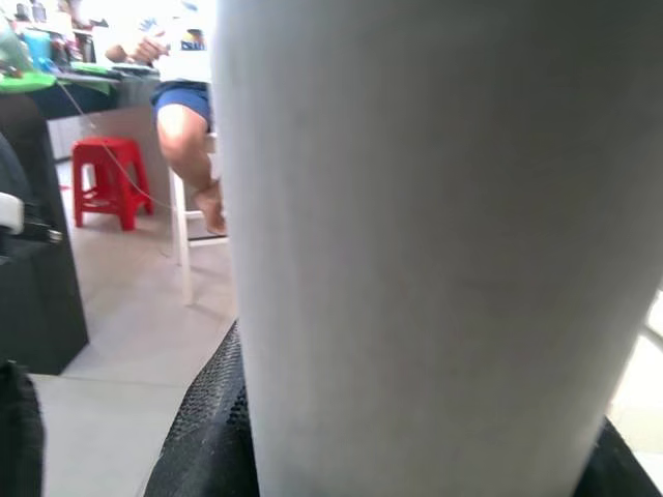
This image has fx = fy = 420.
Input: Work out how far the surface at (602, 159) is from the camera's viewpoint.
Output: Roughly 44 mm
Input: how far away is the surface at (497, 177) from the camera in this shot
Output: Roughly 44 mm
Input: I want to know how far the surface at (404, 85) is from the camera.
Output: Roughly 42 mm
